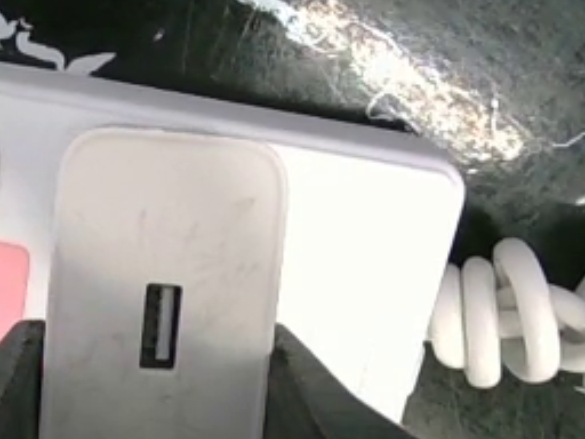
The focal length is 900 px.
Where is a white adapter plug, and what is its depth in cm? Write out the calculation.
Location: (167, 220)
Edges: (48, 313), (273, 334)
Apparent span = sqrt((273 - 48)^2 + (334 - 313)^2) = 226 px
True span: about 3.2 cm
Distance from the camera = focal length * true span / apparent span = 900 * 3.2 / 226 = 12.7 cm
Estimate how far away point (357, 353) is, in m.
0.186
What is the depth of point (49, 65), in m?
0.205
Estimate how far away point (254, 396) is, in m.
0.128
